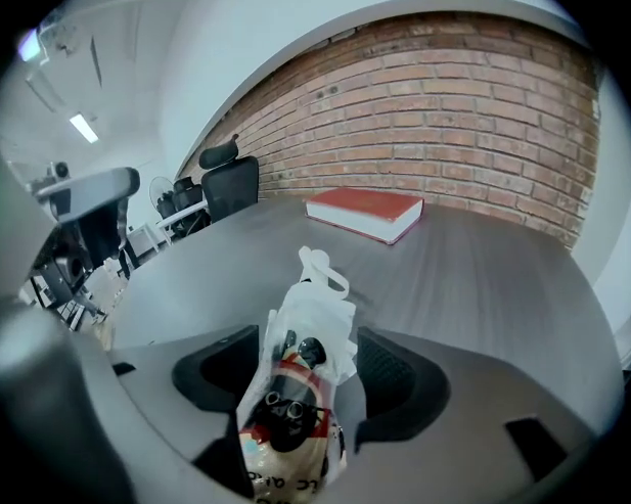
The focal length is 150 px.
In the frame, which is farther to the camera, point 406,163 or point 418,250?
point 406,163

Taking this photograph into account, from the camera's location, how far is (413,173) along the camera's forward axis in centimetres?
51.1

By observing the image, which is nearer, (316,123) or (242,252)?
(242,252)

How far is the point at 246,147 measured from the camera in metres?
0.999

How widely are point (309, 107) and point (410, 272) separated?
2.751ft

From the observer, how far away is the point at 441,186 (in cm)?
47.1

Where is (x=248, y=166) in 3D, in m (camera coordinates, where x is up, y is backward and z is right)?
(0.524, -0.815, -0.406)

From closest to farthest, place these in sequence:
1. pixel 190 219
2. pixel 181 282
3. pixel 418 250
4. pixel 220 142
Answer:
pixel 418 250
pixel 181 282
pixel 220 142
pixel 190 219

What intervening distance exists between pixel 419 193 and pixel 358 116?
406 mm

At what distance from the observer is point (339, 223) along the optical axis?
380mm

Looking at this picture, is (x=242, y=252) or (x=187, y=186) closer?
(x=242, y=252)

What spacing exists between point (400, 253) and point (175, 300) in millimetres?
455

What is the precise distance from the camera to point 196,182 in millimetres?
2153

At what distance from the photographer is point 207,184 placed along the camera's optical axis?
0.935 m

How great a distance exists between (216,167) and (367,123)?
97.5 cm

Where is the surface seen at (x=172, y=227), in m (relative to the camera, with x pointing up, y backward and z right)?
(0.401, -1.924, -2.324)

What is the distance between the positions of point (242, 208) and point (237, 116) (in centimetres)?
75.9

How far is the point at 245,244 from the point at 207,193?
3.107ft

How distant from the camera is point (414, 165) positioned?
1.617 ft

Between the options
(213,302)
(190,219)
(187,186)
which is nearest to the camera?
(213,302)

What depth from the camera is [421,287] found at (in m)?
0.194

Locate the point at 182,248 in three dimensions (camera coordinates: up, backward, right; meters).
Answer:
(0.011, -0.459, -0.490)

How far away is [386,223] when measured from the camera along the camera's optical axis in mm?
279
